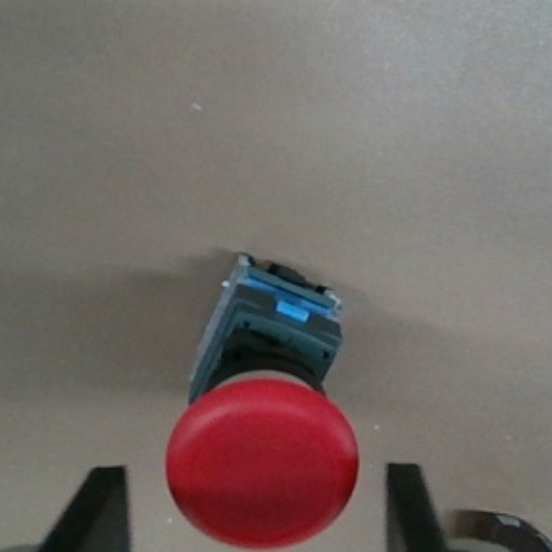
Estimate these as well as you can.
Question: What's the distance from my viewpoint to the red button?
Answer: 147 millimeters

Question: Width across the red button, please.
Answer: 38 millimeters

